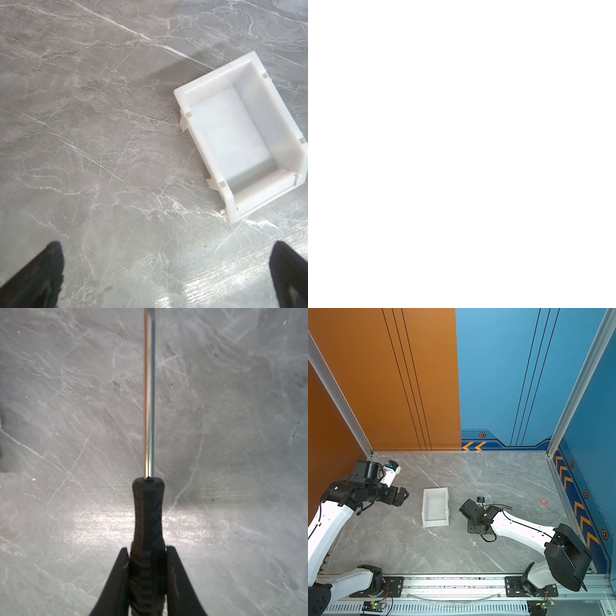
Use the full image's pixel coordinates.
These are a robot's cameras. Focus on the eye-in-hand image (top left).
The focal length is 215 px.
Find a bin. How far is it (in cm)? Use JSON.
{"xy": [241, 140], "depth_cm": 33.8}
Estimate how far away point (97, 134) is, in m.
0.34
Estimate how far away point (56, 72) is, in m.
0.36
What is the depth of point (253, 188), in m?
0.30
